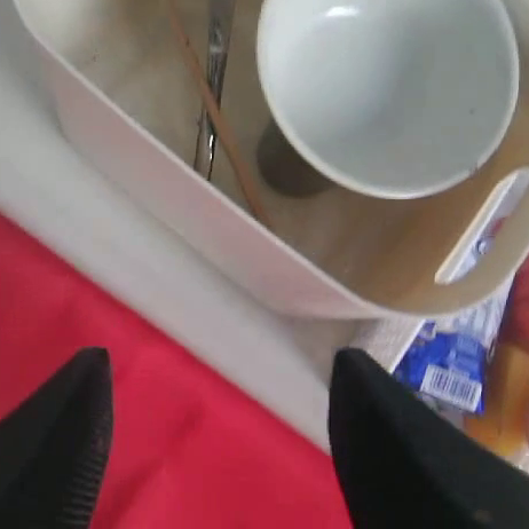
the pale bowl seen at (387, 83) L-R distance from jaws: 3in to the right.
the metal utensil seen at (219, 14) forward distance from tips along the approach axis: 9in.
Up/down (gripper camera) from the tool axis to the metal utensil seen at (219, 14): Up.
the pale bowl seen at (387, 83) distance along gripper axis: 8in.
